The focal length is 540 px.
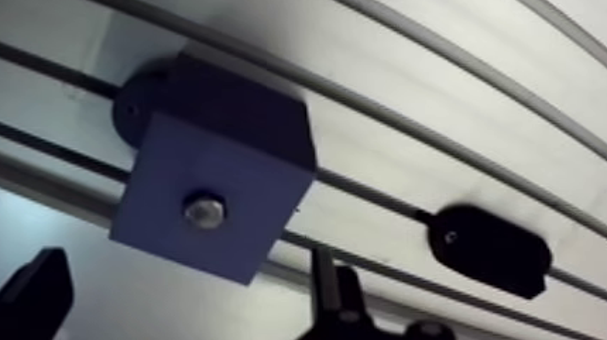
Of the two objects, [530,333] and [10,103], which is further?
[530,333]

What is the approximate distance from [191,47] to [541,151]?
218 millimetres

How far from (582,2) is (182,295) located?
0.309 meters

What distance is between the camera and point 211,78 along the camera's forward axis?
0.261 metres

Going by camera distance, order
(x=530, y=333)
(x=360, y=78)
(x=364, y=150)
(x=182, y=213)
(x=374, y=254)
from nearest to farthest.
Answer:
(x=182, y=213)
(x=360, y=78)
(x=364, y=150)
(x=374, y=254)
(x=530, y=333)

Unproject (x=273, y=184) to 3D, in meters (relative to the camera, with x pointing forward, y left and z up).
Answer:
(0.236, 0.013, -0.006)

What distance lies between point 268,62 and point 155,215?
4.04 inches

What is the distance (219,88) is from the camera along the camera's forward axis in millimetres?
256

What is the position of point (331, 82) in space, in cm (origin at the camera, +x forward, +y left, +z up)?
(29.5, -1.5, 4.8)

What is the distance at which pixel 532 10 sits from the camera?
0.268m

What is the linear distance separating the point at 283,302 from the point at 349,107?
143mm

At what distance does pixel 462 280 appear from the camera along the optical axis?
14.69 inches

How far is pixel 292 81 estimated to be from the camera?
28.9 centimetres

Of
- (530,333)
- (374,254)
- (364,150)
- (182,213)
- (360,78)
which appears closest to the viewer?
(182,213)

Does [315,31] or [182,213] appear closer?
[182,213]

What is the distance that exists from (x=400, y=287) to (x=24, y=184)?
261mm

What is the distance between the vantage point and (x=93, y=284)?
33.7 cm

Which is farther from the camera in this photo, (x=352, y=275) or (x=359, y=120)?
(x=359, y=120)

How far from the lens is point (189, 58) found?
0.267 m

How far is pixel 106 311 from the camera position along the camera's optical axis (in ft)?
1.153

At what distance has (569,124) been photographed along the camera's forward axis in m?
0.318

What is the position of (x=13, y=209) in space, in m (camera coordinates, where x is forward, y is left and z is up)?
(0.300, 0.179, -0.023)

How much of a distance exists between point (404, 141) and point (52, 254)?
212 mm
